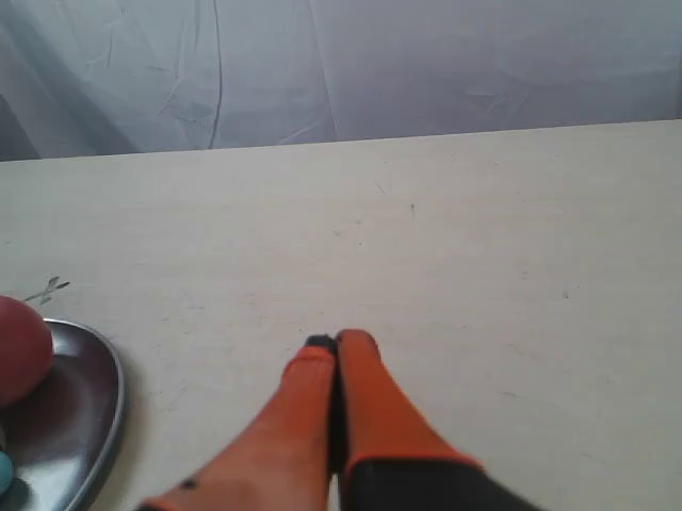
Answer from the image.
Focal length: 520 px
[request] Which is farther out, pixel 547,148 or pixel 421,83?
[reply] pixel 421,83
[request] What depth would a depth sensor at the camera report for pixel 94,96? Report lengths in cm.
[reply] 90.9
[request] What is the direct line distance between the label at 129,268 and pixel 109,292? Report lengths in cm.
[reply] can't see any label
